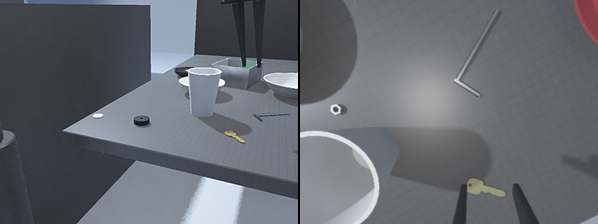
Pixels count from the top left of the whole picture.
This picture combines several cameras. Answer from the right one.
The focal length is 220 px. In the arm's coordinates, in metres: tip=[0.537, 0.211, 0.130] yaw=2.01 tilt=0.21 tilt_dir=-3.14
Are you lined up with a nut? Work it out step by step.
Nut: at (334, 110)
Where the gripper would land: (471, 143)
Offset right in the image ≈ -0.150 m
Offset up in the image ≈ 0.042 m
Image right, in the arm's axes = (cos(yaw), sin(yaw)) = (cos(2.01), sin(2.01)) = (-0.425, 0.905)
Image up, in the arm's axes = (-sin(yaw), cos(yaw)) = (-0.905, -0.425)
Move = offset right · image right + offset up · image up = -0.150 · (-0.425, 0.905) + 0.042 · (-0.905, -0.425) = (0.026, -0.154) m
Target = tip + move = (0.537, 0.211) + (0.026, -0.154) = (0.563, 0.057) m
Length of the move = √(0.026² + (-0.154)²) = 0.156 m
Lined up (within 0.02 m)? 0.156 ≥ 0.02, so no
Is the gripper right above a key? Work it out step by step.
Key: at (481, 187)
Where the gripper would land: (471, 143)
Offset right in the image ≈ 0.010 m
Offset up in the image ≈ -0.054 m
Image right, in the arm's axes = (cos(yaw), sin(yaw)) = (cos(2.01), sin(2.01)) = (-0.425, 0.905)
Image up, in the arm's axes = (-sin(yaw), cos(yaw)) = (-0.905, -0.425)
Move = offset right · image right + offset up · image up = 0.010 · (-0.425, 0.905) + (-0.054) · (-0.905, -0.425) = (0.045, 0.032) m
Target = tip + move = (0.537, 0.211) + (0.045, 0.032) = (0.582, 0.243) m
Length of the move = √(0.045² + 0.032²) = 0.055 m
Lined up (within 0.02 m)? 0.055 ≥ 0.02, so no
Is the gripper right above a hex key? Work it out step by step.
Hex key: at (473, 53)
Where the gripper would land: (471, 143)
Offset right in the image ≈ 0.001 m
Offset up in the image ≈ 0.100 m
Image right, in the arm's axes = (cos(yaw), sin(yaw)) = (cos(2.01), sin(2.01)) = (-0.425, 0.905)
Image up, in the arm's axes = (-sin(yaw), cos(yaw)) = (-0.905, -0.425)
Move = offset right · image right + offset up · image up = 0.001 · (-0.425, 0.905) + 0.100 · (-0.905, -0.425) = (-0.091, -0.042) m
Target = tip + move = (0.537, 0.211) + (-0.091, -0.042) = (0.446, 0.169) m
Length of the move = √((-0.091)² + (-0.042)²) = 0.100 m
Lined up (within 0.02 m)? 0.100 ≥ 0.02, so no
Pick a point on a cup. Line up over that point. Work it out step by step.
Cup: at (329, 176)
Where the gripper would land: (471, 143)
Offset right in the image ≈ -0.137 m
Offset up in the image ≈ -0.017 m
Image right, in the arm's axes = (cos(yaw), sin(yaw)) = (cos(2.01), sin(2.01)) = (-0.425, 0.905)
Image up, in the arm's axes = (-sin(yaw), cos(yaw)) = (-0.905, -0.425)
Move = offset right · image right + offset up · image up = -0.137 · (-0.425, 0.905) + (-0.017) · (-0.905, -0.425) = (0.074, -0.117) m
Target = tip + move = (0.537, 0.211) + (0.074, -0.117) = (0.611, 0.094) m
Length of the move = √(0.074² + (-0.117)²) = 0.138 m
Already lined up (within 0.02 m)? 0.138 ≥ 0.02, so no
